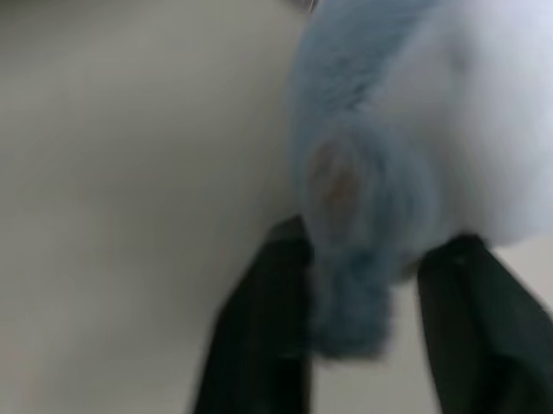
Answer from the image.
<question>Determine whether pixel <463, 267> is located at a distance greater than 12 cm from the camera.
(A) No
(B) Yes</question>
<answer>A</answer>
<question>what is distance of pixel <330, 356> to the camera
(A) 6.7 cm
(B) 10.3 cm</question>
<answer>A</answer>
<question>Not the pixel distance, the real one: how far is pixel <354, 107> from pixel <330, 356>?
(A) 1.7 cm
(B) 3.7 cm</question>
<answer>B</answer>
<question>How far does the camera sit from pixel <545, 216>?
(A) 4.7 cm
(B) 7.8 cm</question>
<answer>B</answer>
